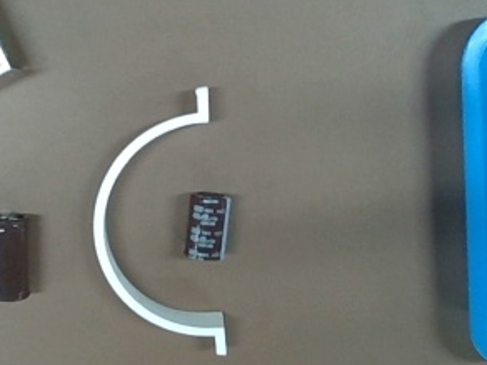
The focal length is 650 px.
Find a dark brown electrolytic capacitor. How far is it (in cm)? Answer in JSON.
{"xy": [9, 227], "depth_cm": 47.1}
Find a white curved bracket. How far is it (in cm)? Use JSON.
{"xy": [202, 324], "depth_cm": 48.8}
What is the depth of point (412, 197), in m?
0.489
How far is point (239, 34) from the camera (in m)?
0.470
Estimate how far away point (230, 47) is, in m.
0.471
